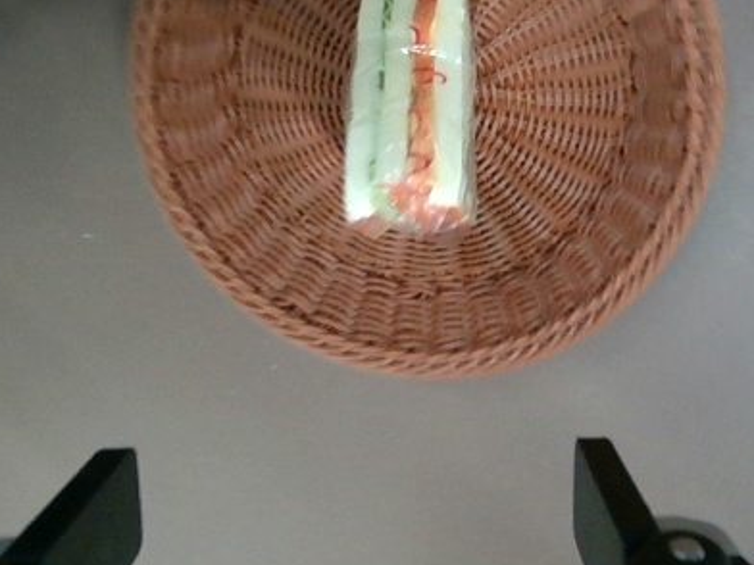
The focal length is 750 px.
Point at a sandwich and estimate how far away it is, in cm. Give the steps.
Pixel: (408, 89)
Endpoints: (351, 84), (474, 82)
Apparent span = √((474 − 351)² + (84 − 82)²) = 123 px
Actual span ≈ 5.5 cm
Distance = focal length × actual span / apparent span = 750 × 5.5 / 123 = 33.5 cm
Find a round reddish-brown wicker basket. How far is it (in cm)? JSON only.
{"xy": [616, 89], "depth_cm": 39.8}
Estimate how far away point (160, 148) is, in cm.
38.6
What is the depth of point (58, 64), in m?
0.43
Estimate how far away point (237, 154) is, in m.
0.42
